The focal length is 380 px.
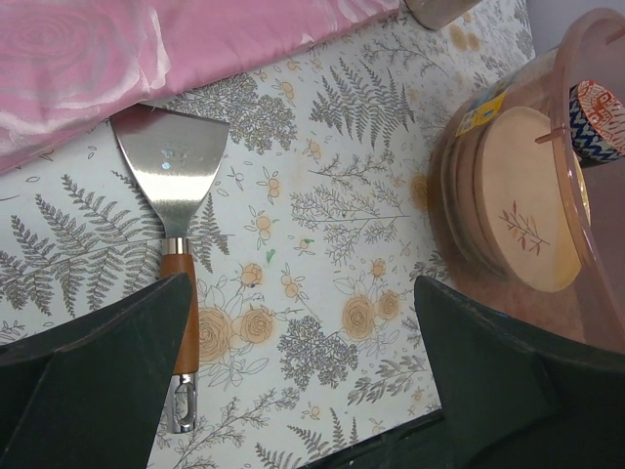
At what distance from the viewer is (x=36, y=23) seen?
23.0 centimetres

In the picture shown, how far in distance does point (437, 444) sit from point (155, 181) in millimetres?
373

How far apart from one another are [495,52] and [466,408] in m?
0.65

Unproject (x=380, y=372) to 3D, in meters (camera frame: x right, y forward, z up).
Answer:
(0.072, 0.363, -0.128)

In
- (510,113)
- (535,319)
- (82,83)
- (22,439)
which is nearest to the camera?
(22,439)

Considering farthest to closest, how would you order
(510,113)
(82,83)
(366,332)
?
(510,113)
(366,332)
(82,83)

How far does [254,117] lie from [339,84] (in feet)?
0.37

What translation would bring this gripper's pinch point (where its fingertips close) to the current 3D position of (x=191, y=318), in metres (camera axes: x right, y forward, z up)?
(-0.072, 0.099, -0.034)

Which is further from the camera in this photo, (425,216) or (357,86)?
(425,216)

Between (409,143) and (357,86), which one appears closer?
(357,86)

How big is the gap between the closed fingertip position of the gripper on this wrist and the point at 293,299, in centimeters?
17.5

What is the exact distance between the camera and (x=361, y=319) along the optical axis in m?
0.36

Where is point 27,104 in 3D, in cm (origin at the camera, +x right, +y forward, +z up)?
(-15.8, 21.5, 7.6)

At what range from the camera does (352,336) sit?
1.148ft

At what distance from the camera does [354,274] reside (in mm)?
363

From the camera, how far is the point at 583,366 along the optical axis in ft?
0.20

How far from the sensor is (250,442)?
0.924 ft

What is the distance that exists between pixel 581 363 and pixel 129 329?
9.9 cm

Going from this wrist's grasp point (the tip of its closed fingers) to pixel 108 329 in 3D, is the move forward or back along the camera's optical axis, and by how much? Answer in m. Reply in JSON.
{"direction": "back", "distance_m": 0.061}

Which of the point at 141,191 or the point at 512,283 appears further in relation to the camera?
the point at 512,283

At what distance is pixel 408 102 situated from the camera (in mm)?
451

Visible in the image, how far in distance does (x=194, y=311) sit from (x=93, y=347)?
0.17 meters

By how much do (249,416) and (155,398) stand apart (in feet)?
0.61

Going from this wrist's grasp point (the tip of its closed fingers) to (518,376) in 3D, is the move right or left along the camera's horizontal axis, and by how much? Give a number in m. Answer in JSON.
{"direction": "right", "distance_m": 0.045}

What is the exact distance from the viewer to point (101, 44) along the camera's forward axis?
24.1 centimetres

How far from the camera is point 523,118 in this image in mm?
399

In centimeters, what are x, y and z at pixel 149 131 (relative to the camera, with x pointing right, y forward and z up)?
(-11.1, 27.2, 7.6)
